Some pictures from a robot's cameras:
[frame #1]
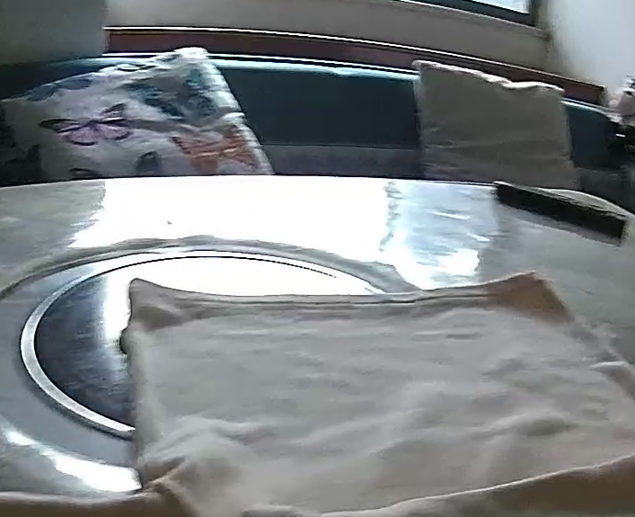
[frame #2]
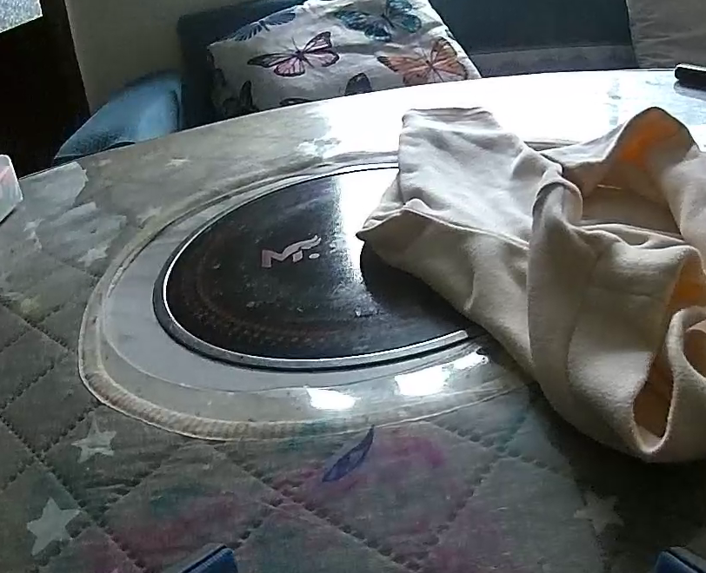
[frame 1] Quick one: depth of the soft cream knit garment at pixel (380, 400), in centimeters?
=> I'd estimate 33 cm.
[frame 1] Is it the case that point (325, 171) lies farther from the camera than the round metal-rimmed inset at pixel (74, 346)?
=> Yes.
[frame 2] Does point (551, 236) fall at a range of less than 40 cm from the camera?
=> Yes.
